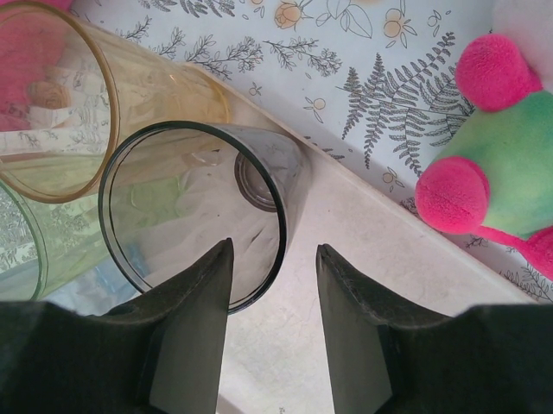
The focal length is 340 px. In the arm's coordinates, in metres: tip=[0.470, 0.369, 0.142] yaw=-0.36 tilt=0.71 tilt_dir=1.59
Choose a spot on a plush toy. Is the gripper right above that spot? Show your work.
Plush toy: at (492, 164)
Going straight down, the gripper lands at: (323, 198)
Offset right in the image ≈ 0.097 m
Offset up in the image ≈ 0.035 m
Image right, in the arm's axes = (cos(yaw), sin(yaw)) = (cos(-0.36), sin(-0.36)) = (0.936, -0.352)
Image up, in the arm's axes = (-sin(yaw), cos(yaw)) = (0.352, 0.936)
Move = offset right × image right + offset up × image up = 0.097 × (0.936, -0.352) + 0.035 × (0.352, 0.936) = (0.103, -0.001) m
Target = tip + move = (0.470, 0.369) + (0.103, -0.001) = (0.573, 0.368) m
Length of the move = √(0.103² + (-0.001)²) = 0.103 m
Lined up (within 0.02 m)? 0.103 ≥ 0.02, so no
